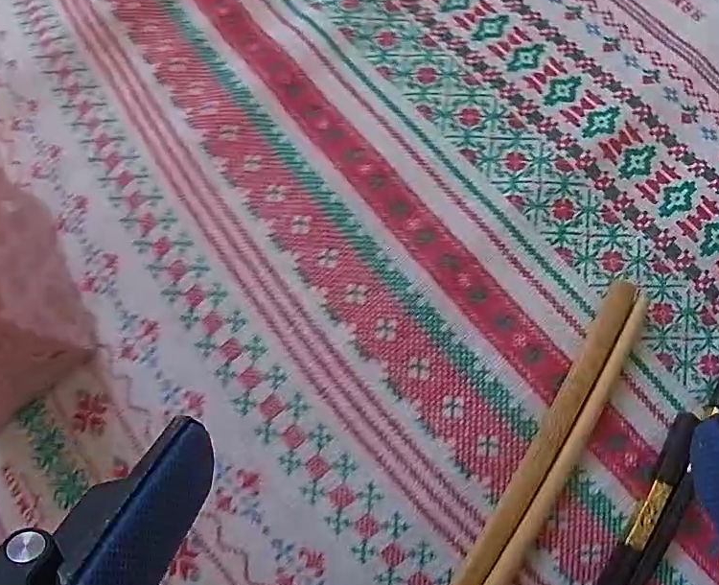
**Question:** Guess how far the spot at (650, 283) is from the lens. Report lengths in meters. Answer in JSON.
**Answer:** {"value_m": 0.161}

**Question:** Length of the straight line joining the spot at (438, 190) and the spot at (650, 283) (meters)? Answer in JSON.
**Answer:** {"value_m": 0.071}

**Question:** What's the distance to the spot at (255, 168) from the camera position (meters)? Answer in JSON.
**Answer:** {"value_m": 0.194}

**Question:** Give me the range from the camera to the spot at (285, 147). Report lengths in meters. Answer in JSON.
**Answer:** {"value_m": 0.193}

**Question:** Distance of the spot at (488, 242) from camera < 0.073 m? Answer in JSON.
**Answer:** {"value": false}

**Question:** What depth does the camera see the spot at (438, 190) at (meters)? Answer in JSON.
**Answer:** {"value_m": 0.180}

